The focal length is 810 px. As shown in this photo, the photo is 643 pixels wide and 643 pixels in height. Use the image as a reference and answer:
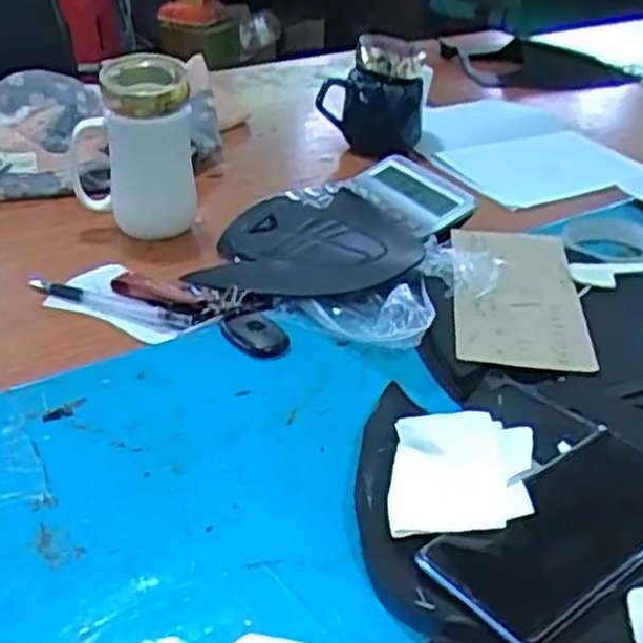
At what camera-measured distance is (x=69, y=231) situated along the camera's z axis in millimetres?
726

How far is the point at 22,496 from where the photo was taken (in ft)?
1.487

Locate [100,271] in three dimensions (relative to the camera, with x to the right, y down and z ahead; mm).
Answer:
(-185, -42, 675)

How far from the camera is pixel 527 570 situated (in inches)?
15.33

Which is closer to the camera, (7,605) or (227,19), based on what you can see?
(7,605)

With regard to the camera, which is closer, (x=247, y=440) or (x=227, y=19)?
(x=247, y=440)

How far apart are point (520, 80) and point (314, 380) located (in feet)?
2.352

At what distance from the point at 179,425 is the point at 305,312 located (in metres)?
0.143

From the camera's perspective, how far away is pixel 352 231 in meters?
0.682

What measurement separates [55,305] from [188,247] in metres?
0.125

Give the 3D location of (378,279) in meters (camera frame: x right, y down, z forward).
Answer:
(0.043, -0.032, 0.627)

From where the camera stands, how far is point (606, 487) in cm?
42.4

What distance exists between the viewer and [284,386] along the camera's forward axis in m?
0.550

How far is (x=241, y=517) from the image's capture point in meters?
0.448

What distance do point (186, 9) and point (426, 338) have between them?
1.949 meters

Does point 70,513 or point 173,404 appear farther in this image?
point 173,404

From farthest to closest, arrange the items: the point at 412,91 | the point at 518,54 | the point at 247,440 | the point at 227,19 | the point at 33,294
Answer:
1. the point at 227,19
2. the point at 518,54
3. the point at 412,91
4. the point at 33,294
5. the point at 247,440

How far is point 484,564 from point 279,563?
0.349ft

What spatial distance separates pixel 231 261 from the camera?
671mm

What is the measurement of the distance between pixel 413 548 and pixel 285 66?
31.30 inches

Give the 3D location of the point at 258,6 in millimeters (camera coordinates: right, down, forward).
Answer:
(-186, -921, 2422)

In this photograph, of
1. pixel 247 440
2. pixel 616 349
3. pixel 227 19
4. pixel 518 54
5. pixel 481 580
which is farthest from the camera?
pixel 227 19

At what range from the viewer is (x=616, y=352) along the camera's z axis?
1.838ft
